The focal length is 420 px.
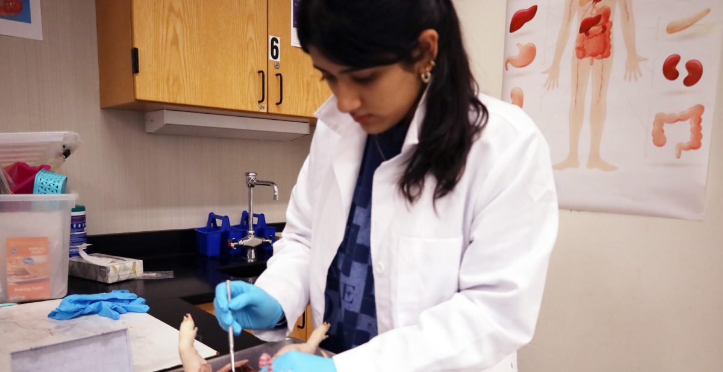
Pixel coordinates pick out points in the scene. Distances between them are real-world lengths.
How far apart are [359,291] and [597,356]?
1.20 meters

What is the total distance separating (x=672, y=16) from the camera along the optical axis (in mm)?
1351

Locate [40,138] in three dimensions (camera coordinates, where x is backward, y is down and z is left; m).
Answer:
(-1.34, -0.15, 1.02)

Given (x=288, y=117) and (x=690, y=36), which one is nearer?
(x=690, y=36)

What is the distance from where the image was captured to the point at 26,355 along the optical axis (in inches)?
27.1

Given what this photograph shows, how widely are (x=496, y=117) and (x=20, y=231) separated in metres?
1.39

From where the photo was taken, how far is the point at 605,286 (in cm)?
153

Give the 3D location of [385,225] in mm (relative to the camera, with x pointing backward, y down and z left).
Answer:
(-788, 73, -44)

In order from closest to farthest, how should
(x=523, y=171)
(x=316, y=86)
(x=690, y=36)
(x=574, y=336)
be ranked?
(x=523, y=171) → (x=690, y=36) → (x=574, y=336) → (x=316, y=86)

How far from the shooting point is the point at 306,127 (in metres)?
2.16

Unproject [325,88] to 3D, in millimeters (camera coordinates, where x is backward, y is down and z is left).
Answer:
(-2062, -473, 177)

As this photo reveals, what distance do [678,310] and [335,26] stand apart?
1.45 meters

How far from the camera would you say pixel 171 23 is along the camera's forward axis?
5.20ft

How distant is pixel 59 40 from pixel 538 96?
1.92 meters

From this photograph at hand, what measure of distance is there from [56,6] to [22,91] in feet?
1.19

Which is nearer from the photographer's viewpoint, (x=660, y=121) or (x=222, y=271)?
(x=660, y=121)

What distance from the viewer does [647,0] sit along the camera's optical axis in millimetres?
1395

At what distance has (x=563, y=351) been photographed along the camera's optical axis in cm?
165

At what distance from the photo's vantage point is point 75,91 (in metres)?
1.73

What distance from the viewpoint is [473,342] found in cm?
68

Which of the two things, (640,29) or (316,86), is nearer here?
(640,29)

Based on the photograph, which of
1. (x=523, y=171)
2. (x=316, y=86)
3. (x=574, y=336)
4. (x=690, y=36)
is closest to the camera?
(x=523, y=171)

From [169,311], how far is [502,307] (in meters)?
0.99
